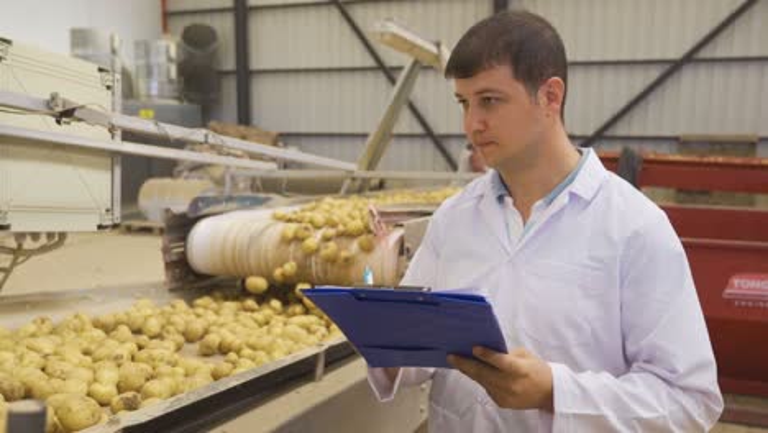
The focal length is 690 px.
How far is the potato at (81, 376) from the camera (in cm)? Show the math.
Opposite edges: (67, 372), (93, 378)
True span ~ 6.9 cm
Span in pixels = sqrt((93 - 67)**2 + (378 - 372)**2) = 27 px
Depth = focal length * true span / span in pixels = 690 * 6.9 / 27 = 176.3 cm
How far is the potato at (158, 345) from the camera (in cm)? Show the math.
Opposite edges: (145, 345), (176, 348)
True span ~ 9.8 cm
Span in pixels = sqrt((176 - 145)**2 + (348 - 345)**2) = 31 px
Depth = focal length * true span / span in pixels = 690 * 9.8 / 31 = 218.1 cm
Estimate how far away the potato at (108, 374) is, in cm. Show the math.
Opposite edges: (95, 373), (118, 373)
True span ~ 6.2 cm
Span in pixels = 118 - 95 = 23 px
Depth = focal length * true span / span in pixels = 690 * 6.2 / 23 = 186.0 cm
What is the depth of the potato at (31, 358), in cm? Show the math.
Opposite edges: (19, 357), (45, 361)
True span ~ 7.1 cm
Span in pixels = sqrt((45 - 19)**2 + (361 - 357)**2) = 26 px
Depth = focal length * true span / span in pixels = 690 * 7.1 / 26 = 188.4 cm
